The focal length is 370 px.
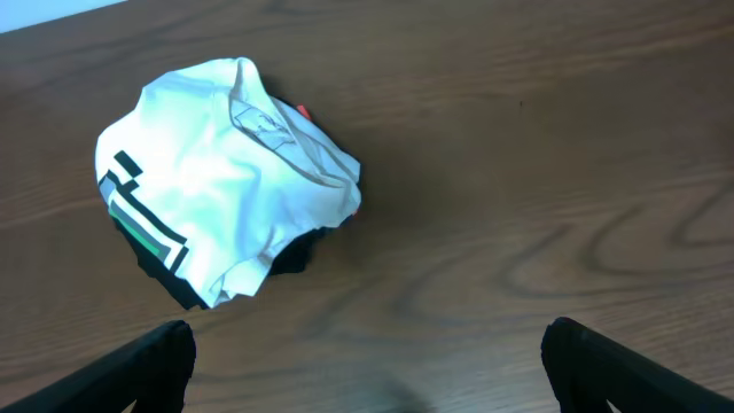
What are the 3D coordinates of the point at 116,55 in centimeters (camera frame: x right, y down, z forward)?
(-38.1, -22.7, 55.4)

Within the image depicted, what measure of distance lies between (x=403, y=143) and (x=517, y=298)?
8.65 inches

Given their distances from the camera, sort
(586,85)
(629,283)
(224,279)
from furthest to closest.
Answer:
(586,85) → (629,283) → (224,279)

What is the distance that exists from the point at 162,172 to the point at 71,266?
0.254 metres

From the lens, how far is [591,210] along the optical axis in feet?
1.355

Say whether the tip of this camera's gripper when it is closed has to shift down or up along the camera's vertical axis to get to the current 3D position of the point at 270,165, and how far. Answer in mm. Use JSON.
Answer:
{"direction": "up", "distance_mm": 70}

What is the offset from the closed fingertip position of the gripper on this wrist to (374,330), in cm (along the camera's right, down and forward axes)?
(0.6, 9.7, 29.6)

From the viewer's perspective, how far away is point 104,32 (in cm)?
57.3

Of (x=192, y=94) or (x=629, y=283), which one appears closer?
(x=192, y=94)

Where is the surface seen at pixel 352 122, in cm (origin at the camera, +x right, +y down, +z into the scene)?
(-2.2, -10.8, 47.6)

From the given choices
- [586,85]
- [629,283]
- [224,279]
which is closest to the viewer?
[224,279]

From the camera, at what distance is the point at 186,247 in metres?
0.293

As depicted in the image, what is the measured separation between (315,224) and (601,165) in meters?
0.337

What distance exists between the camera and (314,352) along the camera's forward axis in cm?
38.9

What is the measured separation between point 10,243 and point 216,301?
36.7 centimetres

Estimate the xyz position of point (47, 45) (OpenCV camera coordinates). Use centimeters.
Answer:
(-50.3, -25.2, 57.5)

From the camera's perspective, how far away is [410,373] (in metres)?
0.375

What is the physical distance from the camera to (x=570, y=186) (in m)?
0.424

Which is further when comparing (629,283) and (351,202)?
(629,283)

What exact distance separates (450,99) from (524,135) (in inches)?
4.03

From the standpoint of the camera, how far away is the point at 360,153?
1.513 ft

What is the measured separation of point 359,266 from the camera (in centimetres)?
41.6

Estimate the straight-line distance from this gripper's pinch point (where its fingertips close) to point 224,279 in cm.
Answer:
23.3

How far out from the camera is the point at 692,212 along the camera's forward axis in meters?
0.401

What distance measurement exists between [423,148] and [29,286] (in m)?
0.501

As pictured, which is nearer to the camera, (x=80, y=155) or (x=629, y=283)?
(x=629, y=283)

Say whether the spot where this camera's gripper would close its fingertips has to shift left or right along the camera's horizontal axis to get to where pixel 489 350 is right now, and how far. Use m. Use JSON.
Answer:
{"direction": "right", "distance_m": 0.122}
